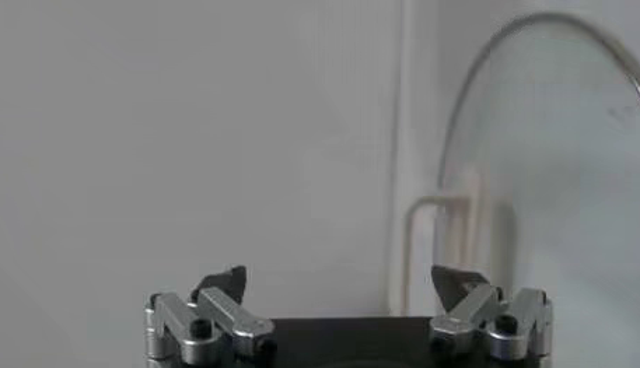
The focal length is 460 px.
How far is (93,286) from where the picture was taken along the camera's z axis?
67.8 cm

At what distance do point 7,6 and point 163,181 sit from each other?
0.309 meters

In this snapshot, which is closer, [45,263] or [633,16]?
[633,16]

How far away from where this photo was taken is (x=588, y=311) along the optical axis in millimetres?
217

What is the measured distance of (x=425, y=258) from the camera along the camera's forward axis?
0.489 metres

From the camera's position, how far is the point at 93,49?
618 mm

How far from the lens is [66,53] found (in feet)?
2.024

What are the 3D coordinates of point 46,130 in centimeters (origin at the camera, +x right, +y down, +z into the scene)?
(-38.3, -7.4, 63.4)

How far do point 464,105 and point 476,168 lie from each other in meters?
0.062

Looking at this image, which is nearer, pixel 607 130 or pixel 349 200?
pixel 607 130

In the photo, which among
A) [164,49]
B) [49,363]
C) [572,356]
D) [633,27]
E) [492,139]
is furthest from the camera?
[49,363]

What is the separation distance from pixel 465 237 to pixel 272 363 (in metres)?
0.261

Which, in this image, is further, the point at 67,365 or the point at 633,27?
the point at 67,365

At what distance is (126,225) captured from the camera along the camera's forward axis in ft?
2.178

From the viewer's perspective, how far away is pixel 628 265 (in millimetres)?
192

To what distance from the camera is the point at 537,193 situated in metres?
0.267

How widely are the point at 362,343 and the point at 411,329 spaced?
0.020 meters

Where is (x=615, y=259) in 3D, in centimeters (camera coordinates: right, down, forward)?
(12.7, 3.2, 19.9)

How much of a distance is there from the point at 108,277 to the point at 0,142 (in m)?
0.242

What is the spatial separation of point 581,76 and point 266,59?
46.8cm

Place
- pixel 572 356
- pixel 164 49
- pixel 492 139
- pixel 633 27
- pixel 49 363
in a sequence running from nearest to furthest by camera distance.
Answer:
1. pixel 633 27
2. pixel 572 356
3. pixel 492 139
4. pixel 164 49
5. pixel 49 363

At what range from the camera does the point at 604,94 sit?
8.26 inches

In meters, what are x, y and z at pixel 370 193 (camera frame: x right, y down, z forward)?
(0.072, 0.014, 0.668)
